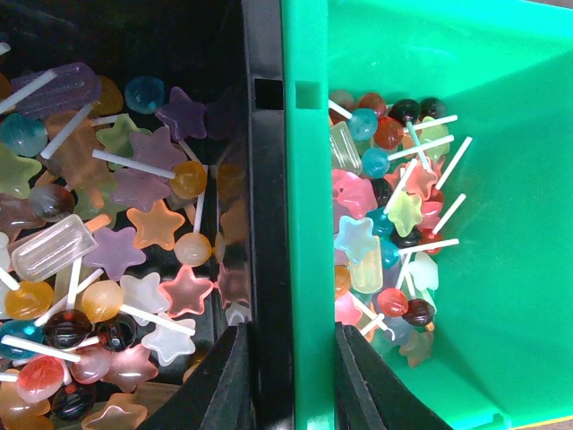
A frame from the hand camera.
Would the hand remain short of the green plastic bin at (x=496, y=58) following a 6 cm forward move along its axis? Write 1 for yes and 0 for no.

1

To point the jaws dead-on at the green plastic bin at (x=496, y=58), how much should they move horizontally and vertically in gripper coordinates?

3.2 in to the right and 2.8 in up

